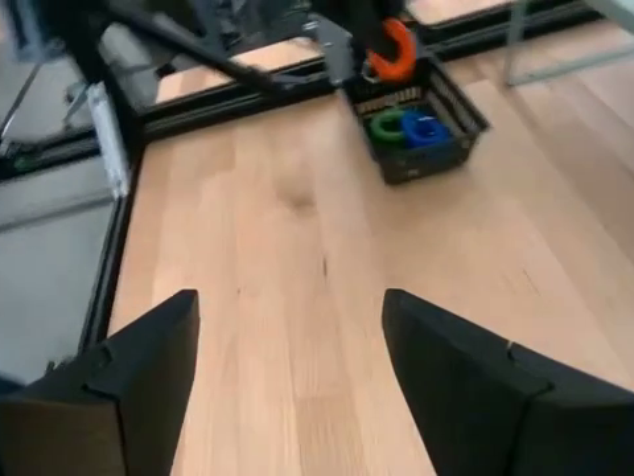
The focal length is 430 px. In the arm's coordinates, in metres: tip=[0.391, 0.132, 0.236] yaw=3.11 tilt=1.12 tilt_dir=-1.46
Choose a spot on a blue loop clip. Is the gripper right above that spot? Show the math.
Blue loop clip: pixel (424, 128)
Spot straight below the gripper: below the image
Gap right in the image ≈ 0.119 m
Gap up in the image ≈ 0.353 m
Image right, in the arm's axes = (cos(yaw), sin(yaw)) = (cos(3.11), sin(3.11)) = (-1.000, 0.032)
Image up, in the arm's axes = (-sin(yaw), cos(yaw)) = (-0.032, -1.000)
Move = gap right · image right + gap up · image up = 0.119 · (-1.000, 0.032) + 0.353 · (-0.032, -1.000) = (-0.130, -0.349) m
New position = tip + move = (0.391, 0.132) + (-0.130, -0.349) = (0.261, -0.217) m
Length of the move = √((-0.130)² + (-0.349)²) = 0.372 m
Lined up (within 0.02 m)? 0.372 ≥ 0.02, so no
